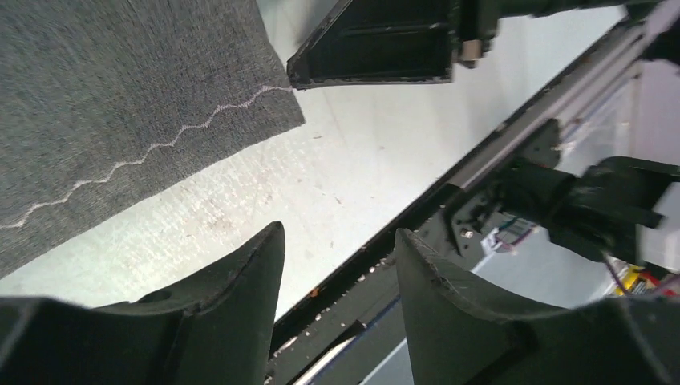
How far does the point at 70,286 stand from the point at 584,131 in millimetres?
589

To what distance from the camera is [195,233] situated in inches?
9.20

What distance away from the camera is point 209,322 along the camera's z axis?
0.223 feet

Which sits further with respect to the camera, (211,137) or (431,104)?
(431,104)

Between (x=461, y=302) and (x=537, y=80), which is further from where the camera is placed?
(x=537, y=80)

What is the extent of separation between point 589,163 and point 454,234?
0.995ft

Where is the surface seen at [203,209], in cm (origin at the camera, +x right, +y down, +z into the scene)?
(-9.3, 1.1, 23.2)

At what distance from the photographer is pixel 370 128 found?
28.5 cm

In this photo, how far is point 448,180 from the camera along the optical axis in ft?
1.19

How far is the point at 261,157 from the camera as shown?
0.24m

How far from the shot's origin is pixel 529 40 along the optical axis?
0.36 m

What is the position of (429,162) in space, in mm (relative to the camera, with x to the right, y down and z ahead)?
(85, -31, 335)

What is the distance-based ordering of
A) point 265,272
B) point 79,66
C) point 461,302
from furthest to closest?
1. point 79,66
2. point 265,272
3. point 461,302

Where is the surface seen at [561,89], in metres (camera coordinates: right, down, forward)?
(0.269, -0.128, 0.417)

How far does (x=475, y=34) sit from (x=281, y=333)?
270 mm

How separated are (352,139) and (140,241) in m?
0.17

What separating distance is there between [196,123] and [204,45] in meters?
0.04

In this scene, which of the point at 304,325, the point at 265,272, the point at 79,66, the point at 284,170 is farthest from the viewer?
the point at 304,325

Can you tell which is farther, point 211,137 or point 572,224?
point 572,224

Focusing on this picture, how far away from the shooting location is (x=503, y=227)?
0.43 m

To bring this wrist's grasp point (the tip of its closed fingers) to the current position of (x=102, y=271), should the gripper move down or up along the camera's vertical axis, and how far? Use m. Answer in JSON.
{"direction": "down", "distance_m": 0.030}

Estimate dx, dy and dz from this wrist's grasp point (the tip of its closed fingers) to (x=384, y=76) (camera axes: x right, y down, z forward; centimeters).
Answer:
(2.3, -7.5, 2.0)

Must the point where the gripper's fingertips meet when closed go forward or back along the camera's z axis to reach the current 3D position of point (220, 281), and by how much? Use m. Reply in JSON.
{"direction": "back", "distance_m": 0.063}

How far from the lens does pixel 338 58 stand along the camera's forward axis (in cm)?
16.9

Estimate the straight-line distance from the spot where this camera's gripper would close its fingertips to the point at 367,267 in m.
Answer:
0.19

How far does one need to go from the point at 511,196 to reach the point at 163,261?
0.34 metres

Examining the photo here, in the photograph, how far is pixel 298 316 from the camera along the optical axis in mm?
310
